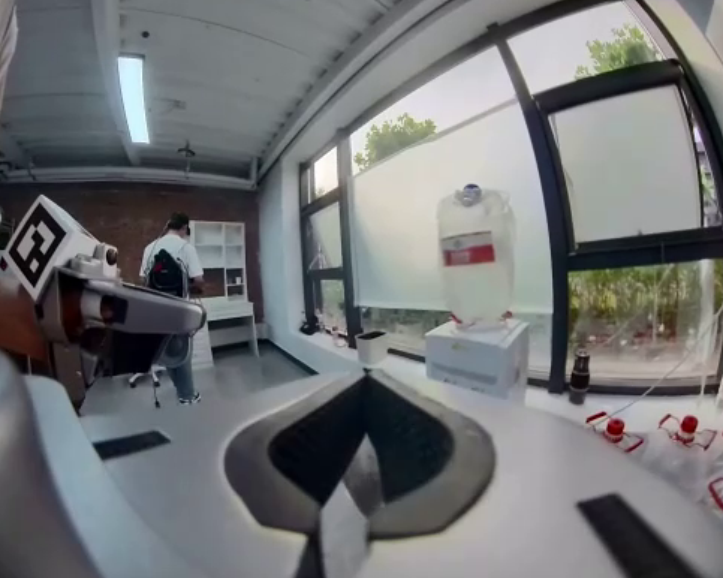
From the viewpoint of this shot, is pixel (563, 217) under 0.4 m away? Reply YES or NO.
NO

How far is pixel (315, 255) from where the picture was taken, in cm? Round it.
273 cm

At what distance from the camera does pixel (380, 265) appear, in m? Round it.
1.90 m

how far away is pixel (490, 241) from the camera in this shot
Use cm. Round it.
63 cm

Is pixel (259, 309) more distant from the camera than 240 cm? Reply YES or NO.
YES

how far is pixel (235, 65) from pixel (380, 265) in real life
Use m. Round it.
2.18 m

